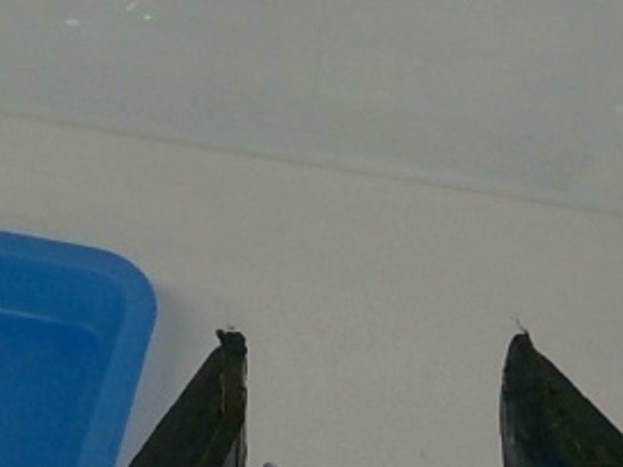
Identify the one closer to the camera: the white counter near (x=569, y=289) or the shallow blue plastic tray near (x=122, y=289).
shallow blue plastic tray
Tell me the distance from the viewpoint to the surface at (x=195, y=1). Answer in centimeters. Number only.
52.9
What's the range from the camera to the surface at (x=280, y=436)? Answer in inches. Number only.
15.9
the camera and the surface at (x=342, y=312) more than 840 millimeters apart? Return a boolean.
False
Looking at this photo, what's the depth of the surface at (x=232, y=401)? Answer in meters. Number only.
0.087
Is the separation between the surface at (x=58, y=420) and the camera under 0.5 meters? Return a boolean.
True
